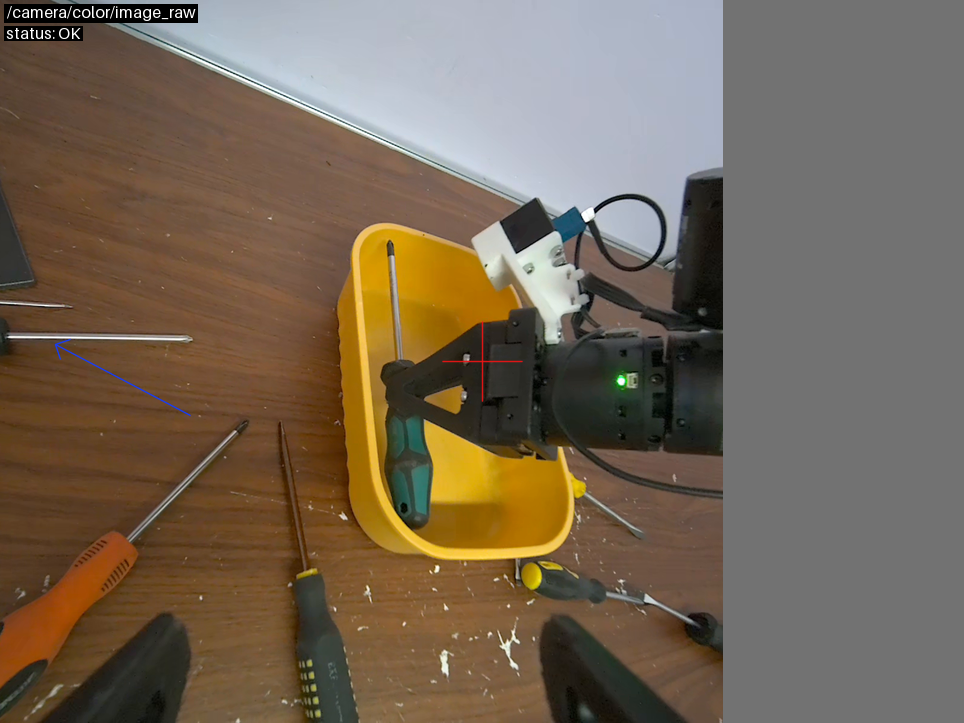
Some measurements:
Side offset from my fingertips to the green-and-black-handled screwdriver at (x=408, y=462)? 0.033 meters to the right
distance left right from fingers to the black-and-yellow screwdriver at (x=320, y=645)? 0.021 meters to the left
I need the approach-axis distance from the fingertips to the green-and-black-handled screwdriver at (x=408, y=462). About 0.156 meters
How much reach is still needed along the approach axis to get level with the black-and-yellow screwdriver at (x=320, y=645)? About 0.080 meters
